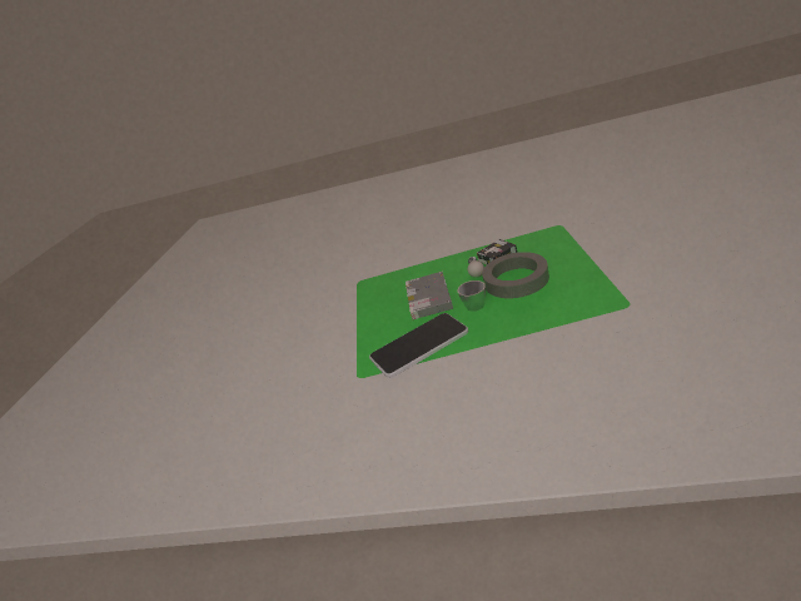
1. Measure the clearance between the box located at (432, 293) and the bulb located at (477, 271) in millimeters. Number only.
44
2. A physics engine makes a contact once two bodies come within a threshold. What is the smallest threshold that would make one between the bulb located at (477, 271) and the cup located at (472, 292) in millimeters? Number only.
59
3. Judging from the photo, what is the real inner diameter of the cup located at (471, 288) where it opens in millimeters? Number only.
42
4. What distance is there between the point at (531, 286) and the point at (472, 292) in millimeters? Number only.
96
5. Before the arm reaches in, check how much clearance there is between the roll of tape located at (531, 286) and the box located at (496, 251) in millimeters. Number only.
11
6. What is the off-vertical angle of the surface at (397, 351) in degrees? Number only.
90
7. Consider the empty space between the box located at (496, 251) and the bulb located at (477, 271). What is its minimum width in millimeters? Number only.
11
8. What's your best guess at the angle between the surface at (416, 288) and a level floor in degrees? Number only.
0
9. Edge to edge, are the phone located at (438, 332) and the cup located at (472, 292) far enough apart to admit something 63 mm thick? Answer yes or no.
No.
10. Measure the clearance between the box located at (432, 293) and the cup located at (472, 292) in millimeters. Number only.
17
